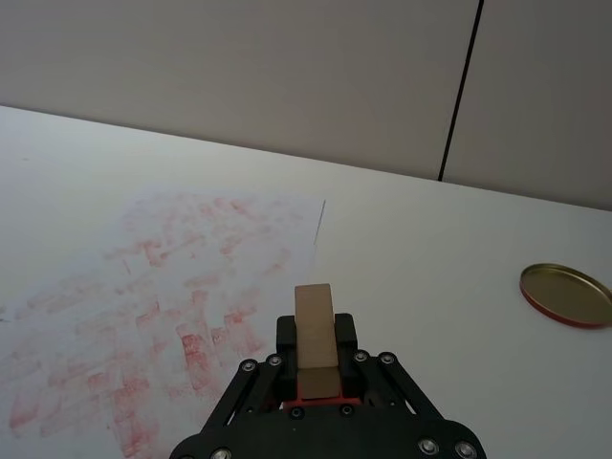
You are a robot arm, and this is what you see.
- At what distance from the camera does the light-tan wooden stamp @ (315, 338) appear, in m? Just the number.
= 0.158
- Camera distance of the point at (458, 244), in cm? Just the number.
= 35.9
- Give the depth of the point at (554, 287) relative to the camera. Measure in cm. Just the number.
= 31.2
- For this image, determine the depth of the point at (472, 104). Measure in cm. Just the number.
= 42.6
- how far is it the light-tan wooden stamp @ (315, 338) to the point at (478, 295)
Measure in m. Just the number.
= 0.202
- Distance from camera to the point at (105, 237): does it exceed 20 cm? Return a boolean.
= True
